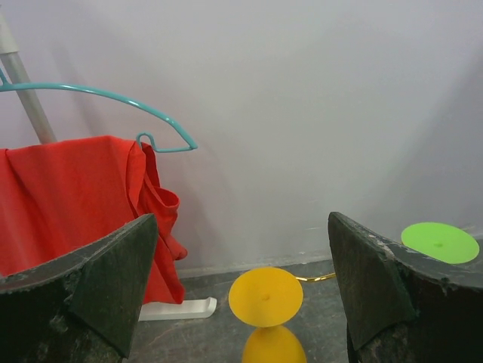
1. does the gripper need to shift right to line up with the green disc
(yes/no)
Yes.
2. Sideways adjustment for the red cloth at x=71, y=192 in mm?
Left 238 mm.
3. How far is the red cloth from where the picture was taken in mm?
Approx. 404 mm.
4. How far is it, along the gripper's heading, from the fingertips to the green disc in mm?
Approx. 78 mm.
